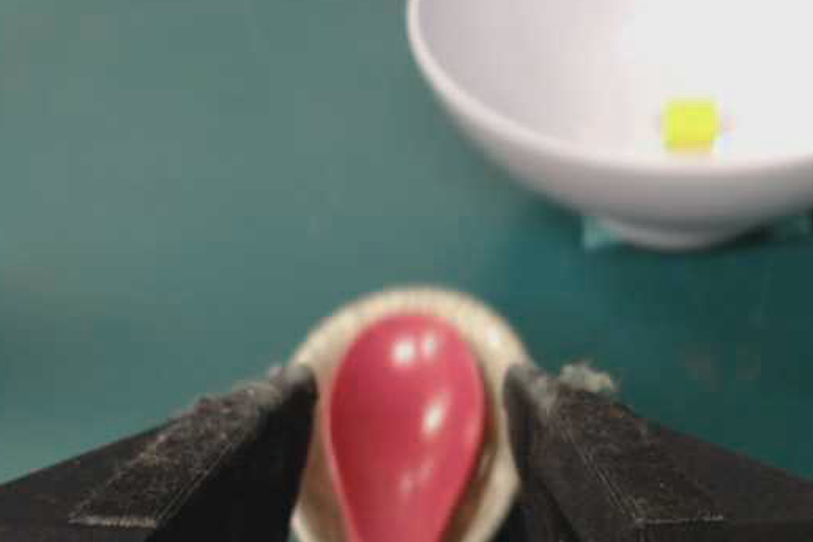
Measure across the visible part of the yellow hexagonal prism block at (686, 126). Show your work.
Real span: about 1.7 cm
Endpoints: (662, 126), (720, 126)
Span in pixels = 720 - 662 = 58 px
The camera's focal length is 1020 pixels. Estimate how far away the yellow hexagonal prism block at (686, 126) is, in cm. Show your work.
Distance from the camera = focal length * real span / span in pixels = 1020 * 1.7 / 58 = 29.9 cm
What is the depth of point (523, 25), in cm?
33.2
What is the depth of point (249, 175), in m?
0.356
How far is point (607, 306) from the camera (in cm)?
29.7
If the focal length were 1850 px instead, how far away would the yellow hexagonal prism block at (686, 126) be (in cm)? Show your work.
Distance from the camera = focal length * real span / span in pixels = 1850 * 1.7 / 58 = 54.2 cm
